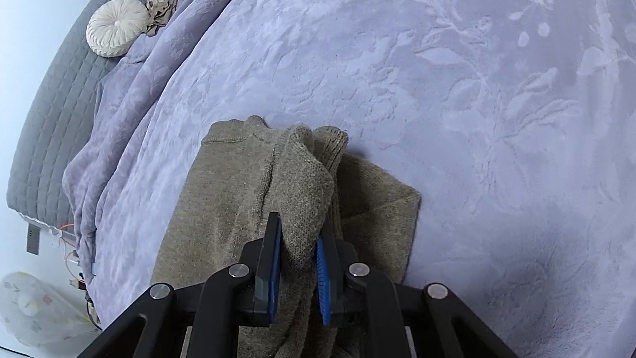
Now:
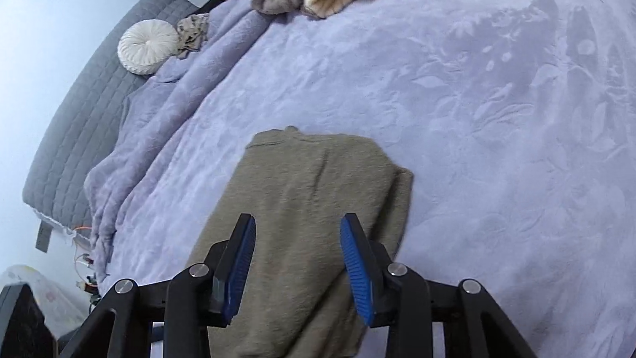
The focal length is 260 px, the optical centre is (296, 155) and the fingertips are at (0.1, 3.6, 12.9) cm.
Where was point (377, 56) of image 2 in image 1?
[365, 20]
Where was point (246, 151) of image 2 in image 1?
[201, 148]
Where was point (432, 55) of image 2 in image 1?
[442, 20]
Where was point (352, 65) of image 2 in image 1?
[332, 32]
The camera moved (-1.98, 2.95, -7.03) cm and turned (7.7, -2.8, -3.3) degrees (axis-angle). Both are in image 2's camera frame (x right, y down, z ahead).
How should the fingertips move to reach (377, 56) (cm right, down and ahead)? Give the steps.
Same point in image 1: (365, 20)
Lens distortion: too large to triangulate
Depth by eye ~ 27.4 cm
Right of the camera ~ 9.4 cm
Down from the camera ~ -11.5 cm
Offset = (right, down, depth) - fingertips = (9.4, -11.5, 27.4) - (0.1, 3.6, 12.9) = (9.3, -15.1, 14.5) cm
Would closing now pinch that exact spot? no
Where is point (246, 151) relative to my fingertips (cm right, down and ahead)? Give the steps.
Same point in image 1: (201, 148)
Lens distortion: too large to triangulate
Depth by eye ~ 33.8 cm
Right of the camera = (x - centre x) * depth / focal length = (246 - 296) * 33.8 / 260 = -6.5 cm
Down from the camera = (y - centre y) * depth / focal length = (151 - 155) * 33.8 / 260 = -0.5 cm
Offset = (right, down, depth) - fingertips = (-6.5, -0.5, 33.8) - (0.1, 3.6, 12.9) = (-6.6, -4.1, 20.9) cm
Would closing now pinch that exact spot? no
